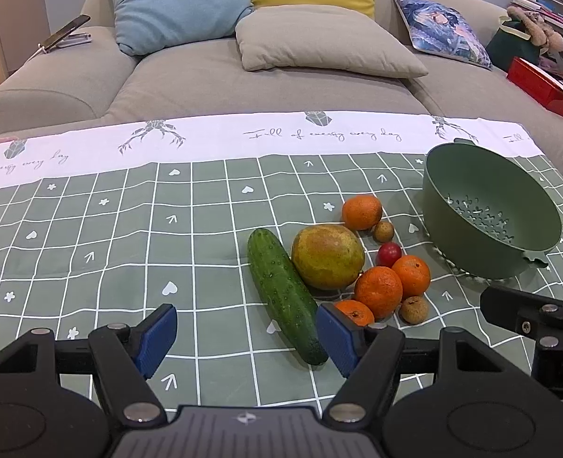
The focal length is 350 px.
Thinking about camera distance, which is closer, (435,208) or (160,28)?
(435,208)

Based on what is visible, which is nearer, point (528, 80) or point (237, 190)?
point (237, 190)

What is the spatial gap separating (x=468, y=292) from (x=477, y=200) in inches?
6.52

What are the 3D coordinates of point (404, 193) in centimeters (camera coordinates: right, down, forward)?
(16.7, -4.7, 45.2)

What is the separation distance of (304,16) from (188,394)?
2.937 ft

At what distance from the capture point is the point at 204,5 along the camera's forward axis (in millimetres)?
870

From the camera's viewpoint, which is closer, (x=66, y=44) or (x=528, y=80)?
(x=66, y=44)

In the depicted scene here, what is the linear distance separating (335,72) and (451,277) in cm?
57.9

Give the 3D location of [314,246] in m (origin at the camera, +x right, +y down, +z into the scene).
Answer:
(0.029, 0.015, 0.304)

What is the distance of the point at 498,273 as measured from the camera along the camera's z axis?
309mm

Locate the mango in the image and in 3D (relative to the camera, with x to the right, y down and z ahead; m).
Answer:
[328,256], at (0.041, 0.024, 0.300)

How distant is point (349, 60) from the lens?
0.723 m

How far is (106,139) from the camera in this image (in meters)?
0.520

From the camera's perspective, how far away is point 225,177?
0.455 meters

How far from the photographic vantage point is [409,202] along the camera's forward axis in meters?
0.441

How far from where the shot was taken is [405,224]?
40.7 cm

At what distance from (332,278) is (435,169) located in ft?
0.684

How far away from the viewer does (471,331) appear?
30.2cm

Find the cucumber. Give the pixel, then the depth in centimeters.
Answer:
[283, 294], 29.2 centimeters
